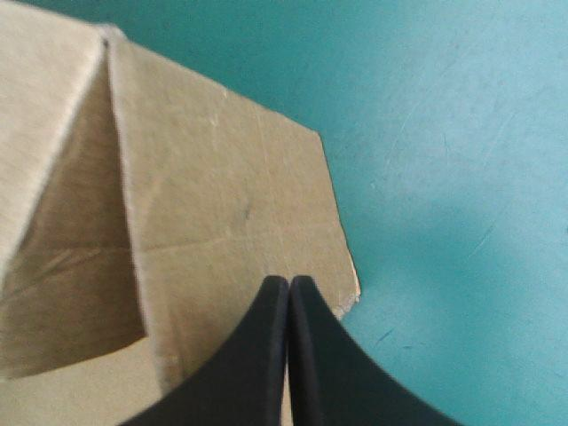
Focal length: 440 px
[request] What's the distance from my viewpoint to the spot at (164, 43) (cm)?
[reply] Somewhere near 31.7 centimetres.
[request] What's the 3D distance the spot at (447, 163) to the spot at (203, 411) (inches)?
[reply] 8.7 inches
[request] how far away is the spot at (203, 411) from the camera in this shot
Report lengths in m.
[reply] Somewhere near 0.062 metres.
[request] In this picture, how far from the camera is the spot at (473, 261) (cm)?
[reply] Looks like 24.3 centimetres.
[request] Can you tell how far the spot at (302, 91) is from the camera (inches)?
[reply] 11.0 inches or so.
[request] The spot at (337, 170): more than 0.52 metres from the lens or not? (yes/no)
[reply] No
